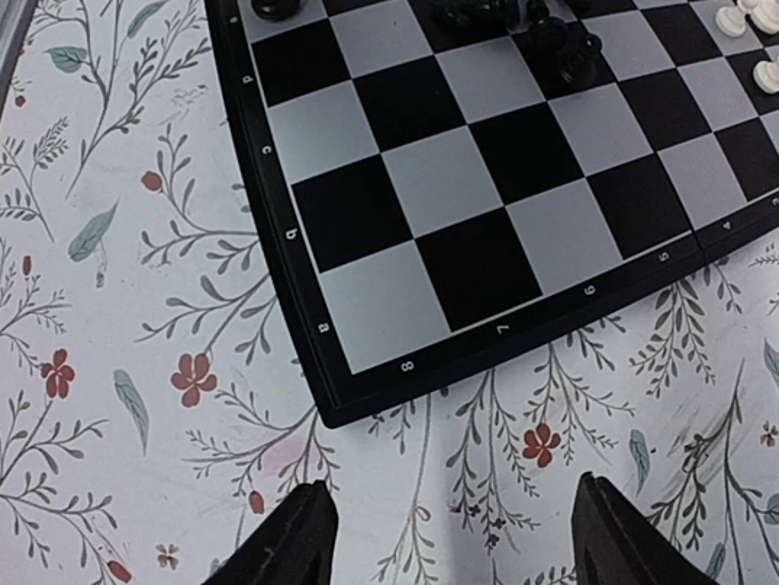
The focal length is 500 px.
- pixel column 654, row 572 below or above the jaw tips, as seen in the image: Below.
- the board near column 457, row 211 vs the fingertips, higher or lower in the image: Higher.
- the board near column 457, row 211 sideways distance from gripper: Right by 0.3 centimetres.
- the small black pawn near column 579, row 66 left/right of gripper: Right.
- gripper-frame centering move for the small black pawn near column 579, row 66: Right by 4.9 centimetres, then up by 7.7 centimetres.
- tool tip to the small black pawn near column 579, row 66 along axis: 12.1 centimetres.
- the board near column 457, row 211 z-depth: 15.9 centimetres.
